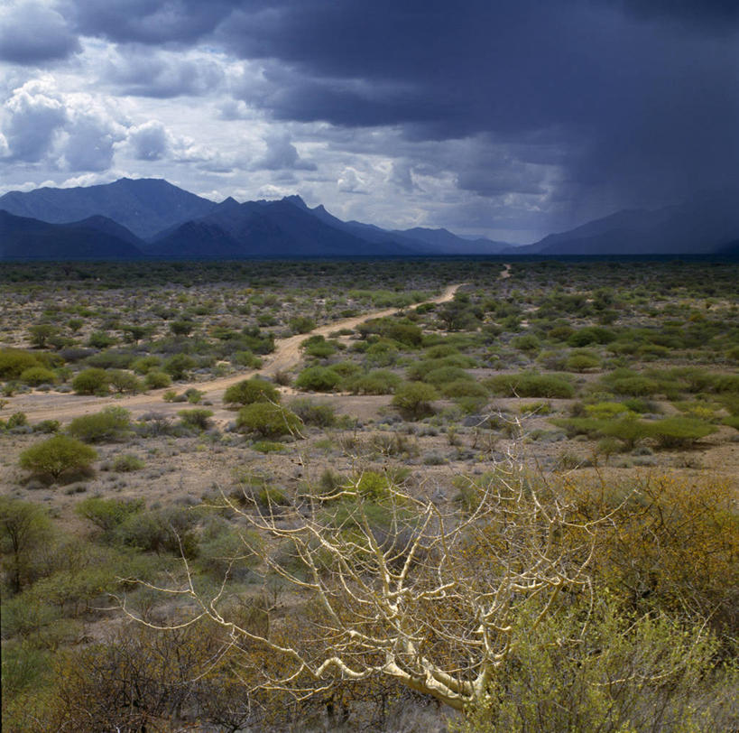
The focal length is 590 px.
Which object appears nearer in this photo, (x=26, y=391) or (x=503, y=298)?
(x=26, y=391)

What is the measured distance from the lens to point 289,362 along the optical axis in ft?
102

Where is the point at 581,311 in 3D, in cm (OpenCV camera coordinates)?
(1668, -429, 4653)

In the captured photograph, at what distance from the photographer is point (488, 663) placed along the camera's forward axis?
410cm

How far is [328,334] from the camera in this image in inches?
1560

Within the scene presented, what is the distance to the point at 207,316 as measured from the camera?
1841 inches

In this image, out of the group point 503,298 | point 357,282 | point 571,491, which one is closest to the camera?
point 571,491

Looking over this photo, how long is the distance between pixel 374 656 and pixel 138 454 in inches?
490

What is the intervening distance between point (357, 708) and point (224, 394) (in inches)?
746

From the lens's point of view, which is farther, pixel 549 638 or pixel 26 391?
pixel 26 391

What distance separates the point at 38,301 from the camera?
5094 centimetres

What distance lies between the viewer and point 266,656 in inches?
246

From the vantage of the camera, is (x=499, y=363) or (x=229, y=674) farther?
(x=499, y=363)

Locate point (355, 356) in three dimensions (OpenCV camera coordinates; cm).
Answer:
(-79, -57, 3222)

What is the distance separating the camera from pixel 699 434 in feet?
51.4

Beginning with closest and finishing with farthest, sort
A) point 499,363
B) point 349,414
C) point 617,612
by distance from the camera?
1. point 617,612
2. point 349,414
3. point 499,363

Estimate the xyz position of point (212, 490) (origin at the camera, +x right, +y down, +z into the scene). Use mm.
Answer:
(-3496, 2763, 13172)

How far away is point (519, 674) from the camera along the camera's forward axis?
163 inches

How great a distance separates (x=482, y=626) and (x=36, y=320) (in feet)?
146

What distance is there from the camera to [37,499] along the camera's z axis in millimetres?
12430

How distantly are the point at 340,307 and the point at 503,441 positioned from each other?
38394mm

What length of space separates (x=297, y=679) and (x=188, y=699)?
1148mm

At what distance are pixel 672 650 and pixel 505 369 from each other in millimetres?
23876
